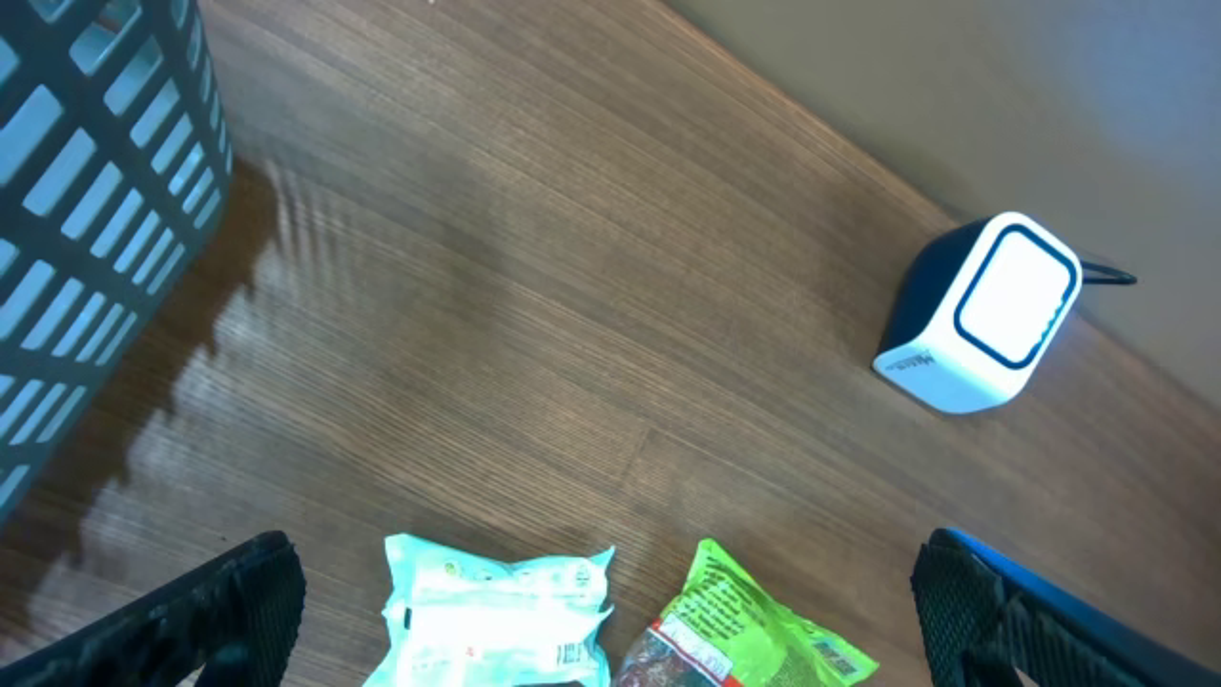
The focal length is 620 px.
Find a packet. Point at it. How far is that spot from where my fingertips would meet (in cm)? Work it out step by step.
Where the fingertips would meet: pixel (606, 564), depth ~ 9.5 cm
Packet: pixel (493, 621), depth ~ 31.2 cm
Forward = object depth - fingertip depth = 31.2 - 9.5 = 21.7 cm
Right of the fingertips ~ -6.0 cm
Down from the fingertips ~ 10.6 cm
Total distance = sqrt(forward**2 + right**2 + down**2) = sqrt(21.7**2 + (-6.0)**2 + 10.6**2) = 24.9 cm
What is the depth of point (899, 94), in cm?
43.9
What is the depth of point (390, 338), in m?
0.352
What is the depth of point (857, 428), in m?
0.443
